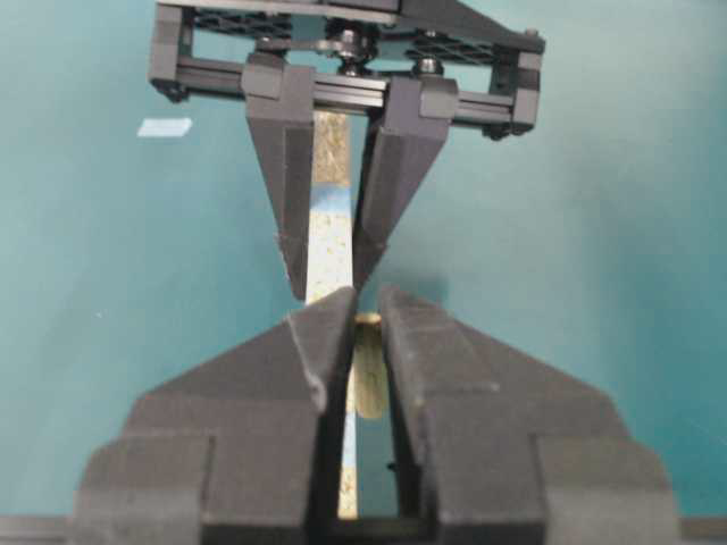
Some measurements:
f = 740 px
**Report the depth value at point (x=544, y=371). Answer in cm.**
9 centimetres

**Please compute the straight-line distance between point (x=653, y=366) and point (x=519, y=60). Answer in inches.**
5 inches

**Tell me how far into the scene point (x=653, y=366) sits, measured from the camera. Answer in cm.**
29 centimetres

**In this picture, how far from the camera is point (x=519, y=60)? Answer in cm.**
28 centimetres

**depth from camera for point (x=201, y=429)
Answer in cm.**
8 centimetres

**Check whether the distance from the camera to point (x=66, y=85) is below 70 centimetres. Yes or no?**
Yes

